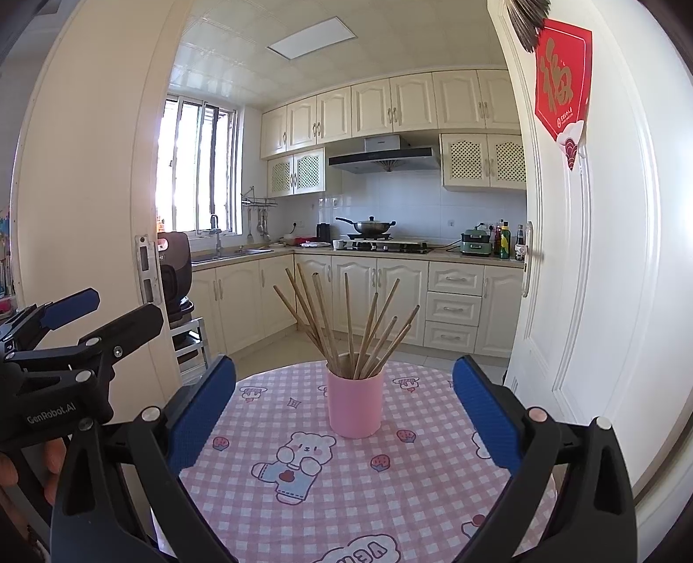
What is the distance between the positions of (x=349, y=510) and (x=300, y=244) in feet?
8.413

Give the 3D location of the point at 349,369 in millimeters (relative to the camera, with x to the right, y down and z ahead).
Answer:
(4, 131, 391)

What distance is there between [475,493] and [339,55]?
2353 mm

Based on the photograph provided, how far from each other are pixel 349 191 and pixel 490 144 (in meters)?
1.436

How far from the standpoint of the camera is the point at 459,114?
1635mm

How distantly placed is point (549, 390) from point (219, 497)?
667mm

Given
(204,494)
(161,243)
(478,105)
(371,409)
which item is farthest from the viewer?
(478,105)

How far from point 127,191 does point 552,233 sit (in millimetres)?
936

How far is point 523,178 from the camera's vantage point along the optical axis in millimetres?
1609

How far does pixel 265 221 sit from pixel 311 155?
87.1cm

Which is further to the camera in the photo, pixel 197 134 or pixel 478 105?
pixel 197 134

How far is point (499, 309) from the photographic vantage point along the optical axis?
165.5 centimetres

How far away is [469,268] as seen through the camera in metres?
1.720

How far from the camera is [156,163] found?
0.370 meters

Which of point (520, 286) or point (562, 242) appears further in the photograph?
point (520, 286)

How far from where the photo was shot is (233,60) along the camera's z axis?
55.56 inches

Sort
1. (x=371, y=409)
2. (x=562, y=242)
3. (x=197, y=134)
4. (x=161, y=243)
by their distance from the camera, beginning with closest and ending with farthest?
(x=371, y=409) → (x=562, y=242) → (x=161, y=243) → (x=197, y=134)

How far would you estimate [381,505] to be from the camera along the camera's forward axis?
22.8 centimetres

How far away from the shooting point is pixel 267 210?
9.156ft

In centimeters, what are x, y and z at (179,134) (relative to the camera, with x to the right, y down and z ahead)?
(-148.5, -130.7, 182.3)

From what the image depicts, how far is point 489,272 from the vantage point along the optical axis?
65.15 inches

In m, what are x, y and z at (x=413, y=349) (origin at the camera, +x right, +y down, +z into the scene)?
(0.518, 0.526, 2.027)

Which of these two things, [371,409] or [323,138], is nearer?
[371,409]
